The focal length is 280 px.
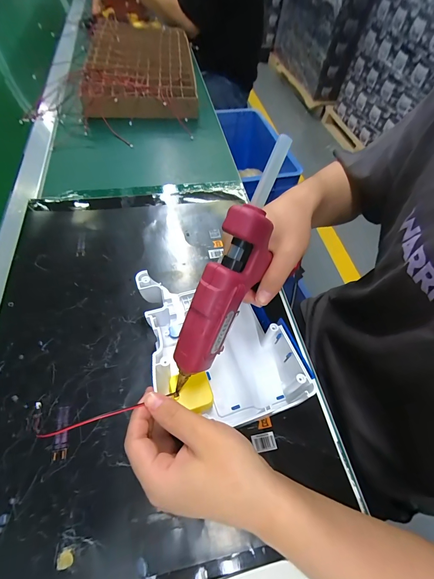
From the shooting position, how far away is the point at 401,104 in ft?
5.037

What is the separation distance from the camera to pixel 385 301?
0.295 m

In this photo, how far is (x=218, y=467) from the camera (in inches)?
7.65

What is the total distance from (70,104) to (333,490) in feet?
2.676

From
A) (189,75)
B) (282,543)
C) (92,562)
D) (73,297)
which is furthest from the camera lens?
(189,75)

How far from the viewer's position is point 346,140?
190.4 centimetres

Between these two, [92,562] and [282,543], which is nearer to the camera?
[282,543]

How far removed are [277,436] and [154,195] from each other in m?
0.412

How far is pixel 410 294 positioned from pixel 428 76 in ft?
5.764

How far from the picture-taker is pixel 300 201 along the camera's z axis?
0.278 m

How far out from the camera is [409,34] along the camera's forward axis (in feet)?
4.715

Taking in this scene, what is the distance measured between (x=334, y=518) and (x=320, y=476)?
0.076 metres

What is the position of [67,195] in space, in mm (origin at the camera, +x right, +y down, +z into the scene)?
(-252, -159, 470)

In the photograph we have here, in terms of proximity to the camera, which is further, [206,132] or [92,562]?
[206,132]

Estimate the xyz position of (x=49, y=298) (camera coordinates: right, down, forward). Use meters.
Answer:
(-0.214, 0.011, 0.358)

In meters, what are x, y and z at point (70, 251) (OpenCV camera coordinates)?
(-0.211, -0.054, 0.403)

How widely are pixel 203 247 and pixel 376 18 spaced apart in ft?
7.060

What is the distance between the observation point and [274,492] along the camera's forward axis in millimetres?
189

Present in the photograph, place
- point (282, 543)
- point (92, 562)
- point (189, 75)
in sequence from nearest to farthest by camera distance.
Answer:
point (282, 543) → point (92, 562) → point (189, 75)

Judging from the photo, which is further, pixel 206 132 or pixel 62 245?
pixel 206 132

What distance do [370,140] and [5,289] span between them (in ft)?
6.817

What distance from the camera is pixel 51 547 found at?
22.8cm

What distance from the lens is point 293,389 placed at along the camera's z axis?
0.281m
